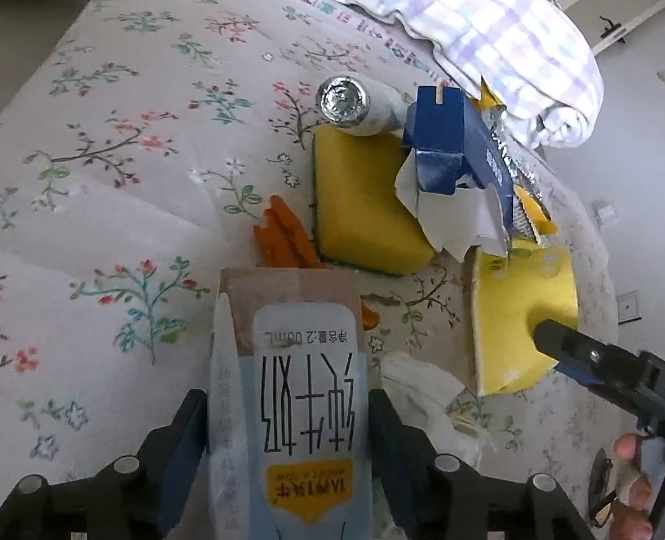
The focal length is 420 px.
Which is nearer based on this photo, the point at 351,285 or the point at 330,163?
the point at 351,285

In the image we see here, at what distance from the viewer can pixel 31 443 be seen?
8.1cm

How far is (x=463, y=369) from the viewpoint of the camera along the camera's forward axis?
0.210 meters

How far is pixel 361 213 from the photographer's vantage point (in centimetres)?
16.7

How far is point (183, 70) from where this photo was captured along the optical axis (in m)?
0.185

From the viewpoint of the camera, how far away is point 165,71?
17.7 cm

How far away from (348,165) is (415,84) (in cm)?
22.4

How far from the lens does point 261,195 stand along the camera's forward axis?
17.7 cm

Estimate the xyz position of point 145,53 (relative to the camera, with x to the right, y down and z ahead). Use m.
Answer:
(-0.115, -0.148, 0.175)

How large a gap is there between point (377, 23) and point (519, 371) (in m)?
0.371

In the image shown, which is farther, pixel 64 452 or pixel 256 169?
pixel 256 169

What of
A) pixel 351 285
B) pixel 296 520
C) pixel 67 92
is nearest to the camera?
pixel 296 520

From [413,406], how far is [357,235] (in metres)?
0.081

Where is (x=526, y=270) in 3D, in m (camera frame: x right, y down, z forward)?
(0.126, -0.003, 0.204)

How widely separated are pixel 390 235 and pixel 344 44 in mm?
236

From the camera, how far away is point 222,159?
17.4 centimetres

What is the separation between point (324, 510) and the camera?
80 millimetres

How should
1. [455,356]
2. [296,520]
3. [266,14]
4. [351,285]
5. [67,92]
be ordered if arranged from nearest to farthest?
[296,520]
[351,285]
[67,92]
[455,356]
[266,14]

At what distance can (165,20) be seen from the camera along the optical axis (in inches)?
7.71

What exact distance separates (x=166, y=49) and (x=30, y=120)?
10.4 centimetres

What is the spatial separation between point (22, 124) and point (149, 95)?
0.075 meters

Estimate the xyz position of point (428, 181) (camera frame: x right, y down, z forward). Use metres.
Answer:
(0.045, -0.042, 0.158)
